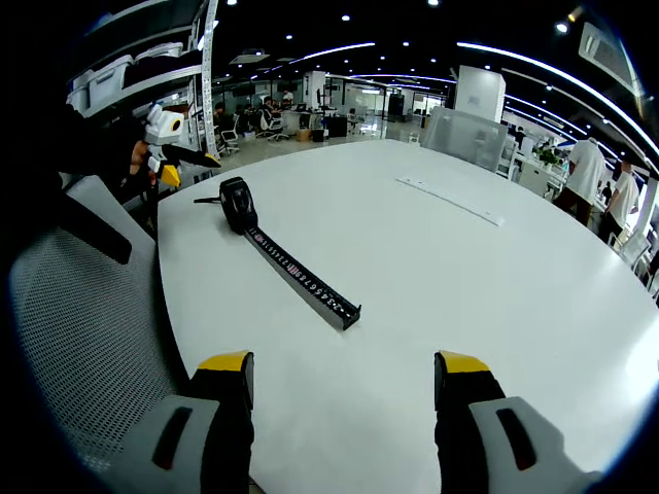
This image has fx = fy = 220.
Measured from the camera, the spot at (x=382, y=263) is 302 mm away.
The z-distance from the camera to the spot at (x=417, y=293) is 259 mm.
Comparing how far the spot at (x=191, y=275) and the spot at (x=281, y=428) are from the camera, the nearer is the spot at (x=281, y=428).
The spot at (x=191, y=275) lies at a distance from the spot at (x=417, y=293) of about 319 mm.
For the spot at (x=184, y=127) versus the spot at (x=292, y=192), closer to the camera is the spot at (x=292, y=192).
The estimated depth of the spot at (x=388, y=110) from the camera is 5051 mm.
